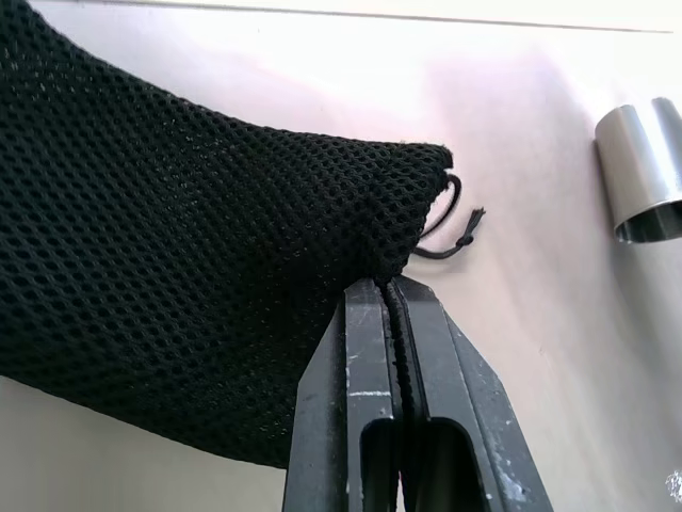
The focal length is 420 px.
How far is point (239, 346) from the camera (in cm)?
9.7
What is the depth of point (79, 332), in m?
0.087
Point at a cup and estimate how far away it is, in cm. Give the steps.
Position in the image: (644, 171)
Edge pixels: (638, 110), (638, 242)
Size in the image = 242 − 110 = 132 px
Physical size ≈ 8.8 cm
Depth = focal length × physical size / size in the image = 420 × 8.8 / 132 = 28.0 cm
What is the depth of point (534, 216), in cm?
24.2
